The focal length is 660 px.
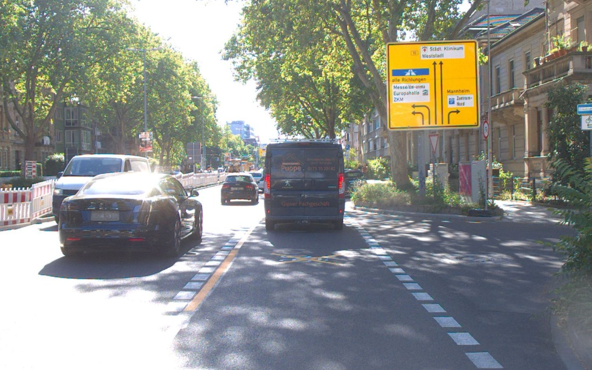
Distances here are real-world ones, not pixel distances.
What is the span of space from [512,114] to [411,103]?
1639cm

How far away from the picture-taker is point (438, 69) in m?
24.1

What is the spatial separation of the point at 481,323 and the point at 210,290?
3.51 m

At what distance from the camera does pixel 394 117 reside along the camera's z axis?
79.9ft

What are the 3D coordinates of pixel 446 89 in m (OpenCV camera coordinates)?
(5.55, -3.36, 24.06)

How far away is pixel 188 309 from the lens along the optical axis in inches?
288

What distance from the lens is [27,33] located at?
159ft

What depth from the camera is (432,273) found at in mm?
10189

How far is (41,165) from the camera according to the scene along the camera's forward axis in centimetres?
7215

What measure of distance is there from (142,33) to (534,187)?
4484cm

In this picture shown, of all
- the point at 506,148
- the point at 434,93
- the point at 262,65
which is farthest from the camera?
the point at 262,65

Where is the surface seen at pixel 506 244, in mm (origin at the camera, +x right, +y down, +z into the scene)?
(4371, 1172, 13542)

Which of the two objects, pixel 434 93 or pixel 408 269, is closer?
pixel 408 269

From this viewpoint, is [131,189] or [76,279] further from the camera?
[131,189]

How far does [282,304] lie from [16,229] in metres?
11.6

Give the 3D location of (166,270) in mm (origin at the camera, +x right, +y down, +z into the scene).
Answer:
(-2007, 1254, 10256)

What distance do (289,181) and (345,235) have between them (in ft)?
6.02

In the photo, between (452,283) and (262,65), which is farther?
(262,65)

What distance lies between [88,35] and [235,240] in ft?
181

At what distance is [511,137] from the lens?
4073 centimetres

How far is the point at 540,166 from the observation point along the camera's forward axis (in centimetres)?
2874

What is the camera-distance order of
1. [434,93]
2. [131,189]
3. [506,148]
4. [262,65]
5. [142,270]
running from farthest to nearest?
[262,65], [506,148], [434,93], [131,189], [142,270]

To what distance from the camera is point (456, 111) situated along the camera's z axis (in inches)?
945
